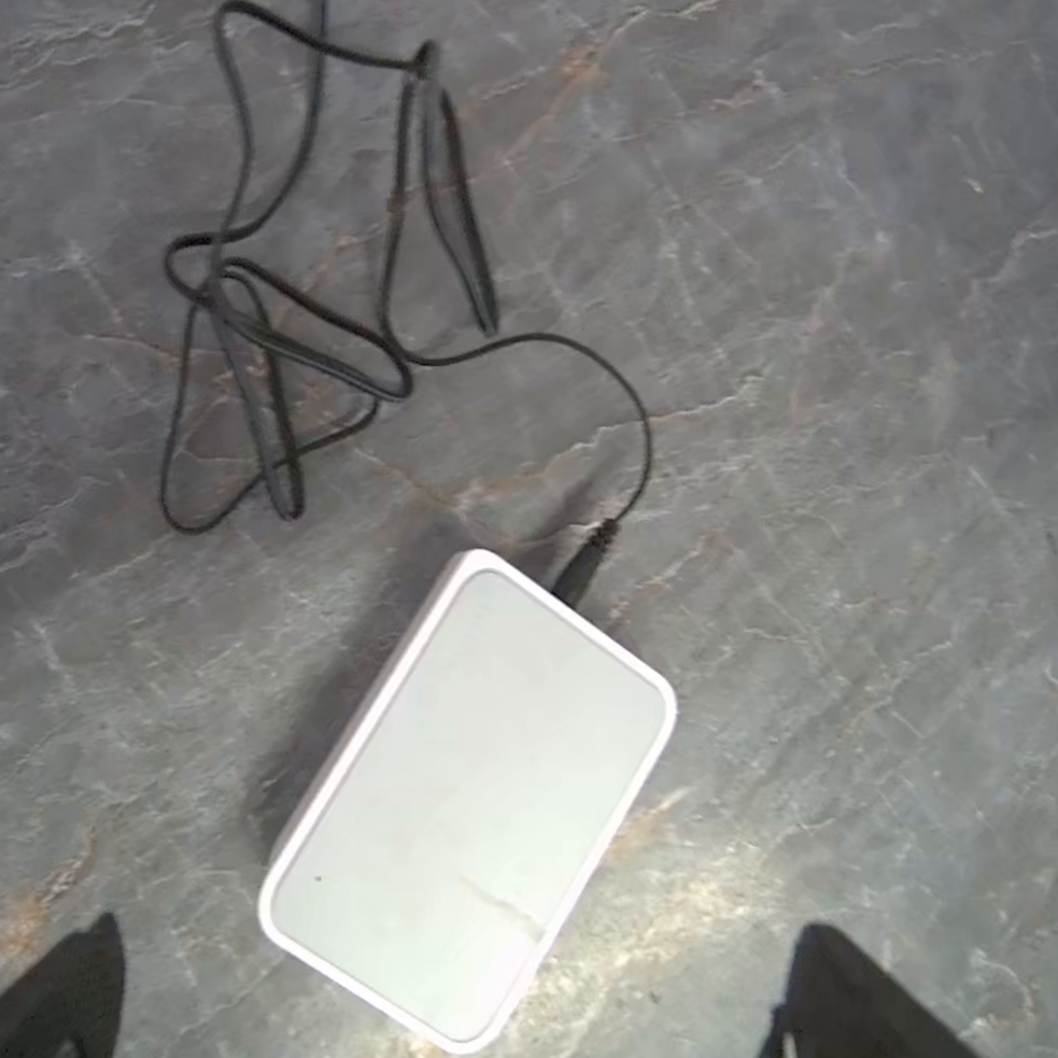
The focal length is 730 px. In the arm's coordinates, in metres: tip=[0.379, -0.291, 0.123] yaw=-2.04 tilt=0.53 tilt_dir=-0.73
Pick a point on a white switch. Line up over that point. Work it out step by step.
White switch: at (470, 794)
Where the gripper would land: (376, 798)
Gap right in the picture ≈ 0.025 m
Gap up in the picture ≈ 0.000 m
Picture right, in the arm's axes = (cos(yaw), sin(yaw)) = (cos(-2.04), sin(-2.04)) = (-0.452, -0.892)
Picture up, in the arm's axes = (-sin(yaw), cos(yaw)) = (0.892, -0.452)
Move = gap right × picture right + gap up × picture up = 0.025 × (-0.452, -0.892) + 0.000 × (0.892, -0.452) = (-0.011, -0.022) m
Goal = tip + move = (0.379, -0.291) + (-0.011, -0.022) = (0.368, -0.313) m
Distance to move = √((-0.011)² + (-0.022)²) = 0.025 m
Lined up already (within 0.02 m)? 0.025 ≥ 0.02, so no
